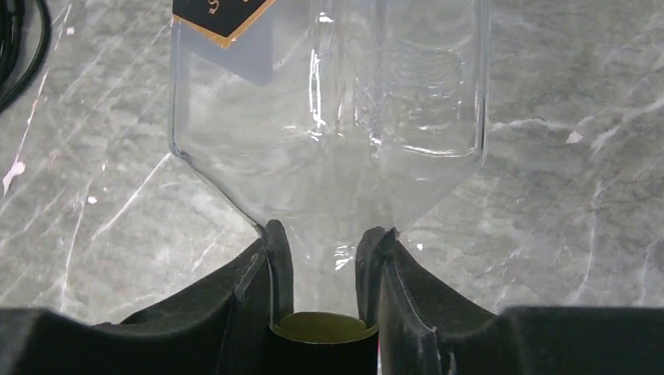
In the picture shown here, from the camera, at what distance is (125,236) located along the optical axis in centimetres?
35.4

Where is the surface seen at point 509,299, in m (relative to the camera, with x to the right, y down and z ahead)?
(0.118, 0.074, 0.284)

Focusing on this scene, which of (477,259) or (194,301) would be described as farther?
(477,259)

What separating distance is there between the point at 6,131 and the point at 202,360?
419 mm

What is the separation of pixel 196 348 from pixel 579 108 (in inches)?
11.25

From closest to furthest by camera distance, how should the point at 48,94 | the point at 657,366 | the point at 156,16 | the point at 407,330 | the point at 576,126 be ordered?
1. the point at 657,366
2. the point at 407,330
3. the point at 576,126
4. the point at 156,16
5. the point at 48,94

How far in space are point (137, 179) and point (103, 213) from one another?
0.139ft

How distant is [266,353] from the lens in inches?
4.40

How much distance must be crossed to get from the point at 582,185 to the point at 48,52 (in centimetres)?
42.7

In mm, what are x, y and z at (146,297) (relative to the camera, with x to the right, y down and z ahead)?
(-147, 87, 350)

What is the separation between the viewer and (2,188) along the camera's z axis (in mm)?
384

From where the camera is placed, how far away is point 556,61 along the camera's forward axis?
0.904 feet

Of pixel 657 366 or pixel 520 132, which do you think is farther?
pixel 520 132

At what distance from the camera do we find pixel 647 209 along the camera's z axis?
0.264 metres

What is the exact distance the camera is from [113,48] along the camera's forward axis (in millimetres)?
356

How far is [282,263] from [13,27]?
37.9 centimetres

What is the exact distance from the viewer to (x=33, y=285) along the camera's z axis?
1.237 ft

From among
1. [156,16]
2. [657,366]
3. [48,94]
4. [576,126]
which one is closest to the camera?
[657,366]

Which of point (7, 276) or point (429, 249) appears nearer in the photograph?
point (429, 249)

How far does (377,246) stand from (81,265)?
1.071 ft

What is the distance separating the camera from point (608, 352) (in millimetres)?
31

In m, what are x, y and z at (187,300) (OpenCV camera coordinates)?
(-0.028, 0.022, 0.085)

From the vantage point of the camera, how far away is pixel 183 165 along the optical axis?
1.118ft
